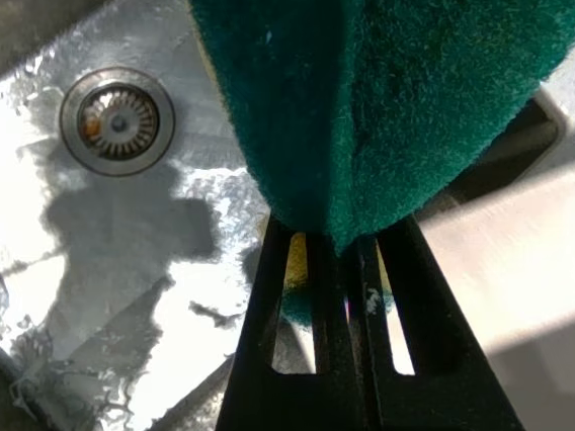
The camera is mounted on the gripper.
Where along the depth axis is point (237, 183), counting from the camera? A rough figure will do.
Roughly 28 in

For this image, determine the depth of point (42, 78). A rough figure will do.
Roughly 27 in

How far from the camera would you say point (146, 89) is? A rough figure will do.
Roughly 28 in

Let me know the depth of point (160, 89). A rough figure will do.
Roughly 28 in

